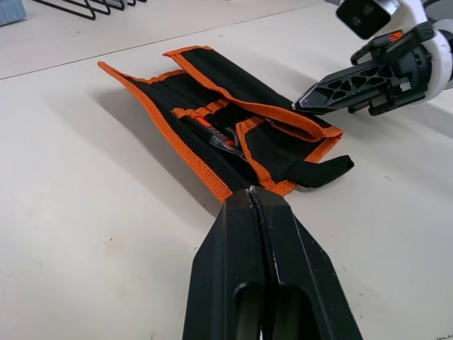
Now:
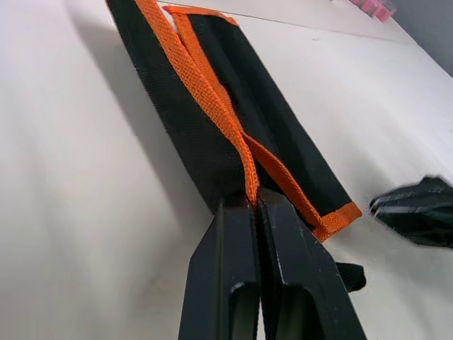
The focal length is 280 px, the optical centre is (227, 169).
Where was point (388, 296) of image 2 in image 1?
[314, 200]
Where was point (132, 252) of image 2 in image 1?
[90, 234]
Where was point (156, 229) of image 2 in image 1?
[105, 216]
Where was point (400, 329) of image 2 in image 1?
[328, 219]
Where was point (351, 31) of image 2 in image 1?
[250, 20]
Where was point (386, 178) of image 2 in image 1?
hidden
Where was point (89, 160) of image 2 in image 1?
[45, 191]
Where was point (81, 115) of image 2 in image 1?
[31, 166]
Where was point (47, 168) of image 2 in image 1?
[16, 206]
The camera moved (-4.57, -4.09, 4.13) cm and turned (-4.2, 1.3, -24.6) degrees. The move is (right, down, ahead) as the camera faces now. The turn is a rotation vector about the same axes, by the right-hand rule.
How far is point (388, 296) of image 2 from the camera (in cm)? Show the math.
Match in image 1: (314, 200)
Lens distortion: small
Corrected for the turn = (314, 200) rotated by (4.2, -1.3, 24.6) degrees = (290, 211)
Disparity in x = 290 − 388 = -98 px
Pixels from centre = 290 − 227 = 63 px
Depth = (focal length × move right − pixels from centre × move ahead) / disparity = (280 × (-4.57) − 63 × 4.13) / (-98) = (-1279.6 − 260.19) / (-98) = -1539.79 / (-98) = 15.7 cm
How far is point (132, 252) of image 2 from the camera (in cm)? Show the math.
Match in image 1: (90, 234)
Lens distortion: small
Corrected for the turn = (90, 234) rotated by (4.2, -1.3, 24.6) degrees = (73, 150)
Disparity in y = 150 − 252 = -102 px
Pixels from centre = 150 − 169 = -19 px
Depth = (focal length × move down − pixels from centre × move ahead) / disparity = (280 × (-4.09) − (-19) × 4.13) / (-102) = (-1145.2 − (-78.47)) / (-102) = -1066.73 / (-102) = 10.5 cm
